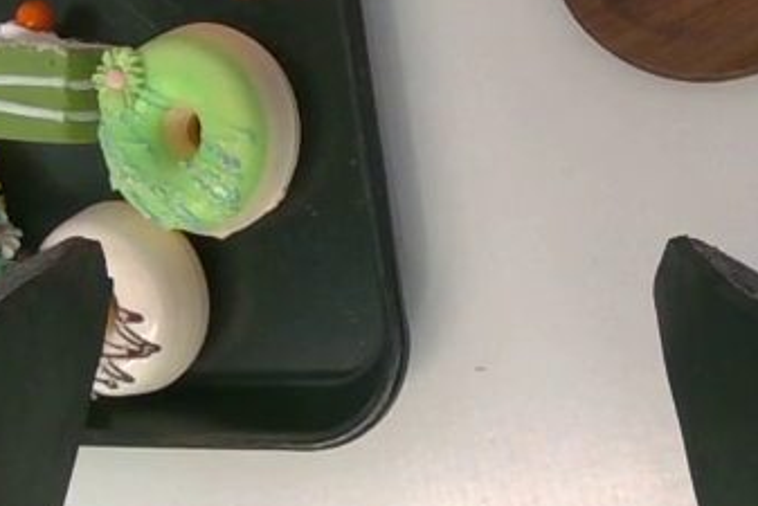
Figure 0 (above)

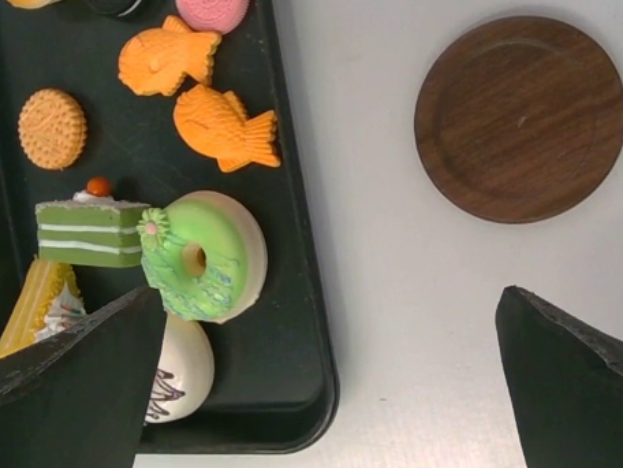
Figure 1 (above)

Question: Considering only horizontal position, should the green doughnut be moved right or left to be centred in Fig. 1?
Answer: Right

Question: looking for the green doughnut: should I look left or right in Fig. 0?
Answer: Left

